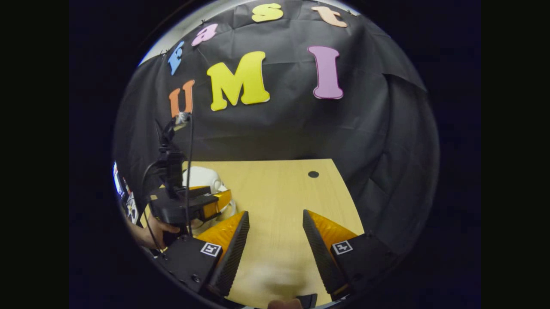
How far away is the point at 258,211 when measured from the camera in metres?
0.540

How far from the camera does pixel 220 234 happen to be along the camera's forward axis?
0.105 meters

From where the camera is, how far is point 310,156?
82.8 cm

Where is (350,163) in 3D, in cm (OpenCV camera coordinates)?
(50.4, -3.3, 81.7)

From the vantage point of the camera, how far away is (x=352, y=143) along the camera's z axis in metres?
0.740

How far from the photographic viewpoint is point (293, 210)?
531 millimetres

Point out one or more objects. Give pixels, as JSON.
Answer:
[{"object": "suitcase", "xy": [202, 177]}]

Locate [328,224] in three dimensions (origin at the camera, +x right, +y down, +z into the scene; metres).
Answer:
(0.053, 0.062, 0.118)

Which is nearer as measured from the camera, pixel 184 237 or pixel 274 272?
pixel 184 237

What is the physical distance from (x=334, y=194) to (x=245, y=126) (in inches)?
24.01

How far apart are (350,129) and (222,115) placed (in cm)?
73.7

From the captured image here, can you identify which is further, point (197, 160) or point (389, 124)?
point (197, 160)

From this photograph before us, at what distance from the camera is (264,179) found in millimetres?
722

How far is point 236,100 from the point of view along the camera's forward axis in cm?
67.4

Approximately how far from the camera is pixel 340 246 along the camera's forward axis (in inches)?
2.98

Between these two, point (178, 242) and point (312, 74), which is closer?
point (178, 242)

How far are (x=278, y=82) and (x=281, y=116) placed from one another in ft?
0.683

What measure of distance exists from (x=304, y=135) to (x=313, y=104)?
0.660 ft
